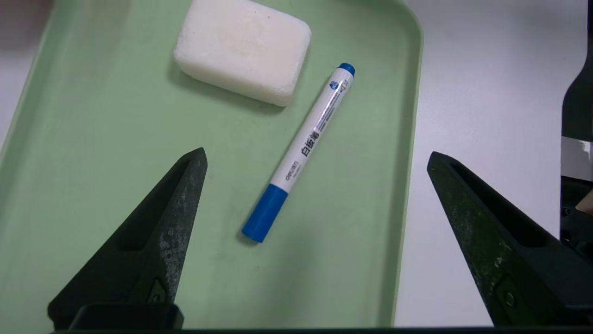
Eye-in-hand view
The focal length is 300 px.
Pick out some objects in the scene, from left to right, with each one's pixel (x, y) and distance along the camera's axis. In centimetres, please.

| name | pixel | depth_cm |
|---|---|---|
| green tray | [105, 109] | 20.8 |
| white soap bar | [248, 48] | 19.8 |
| blue white marker | [260, 221] | 19.5 |

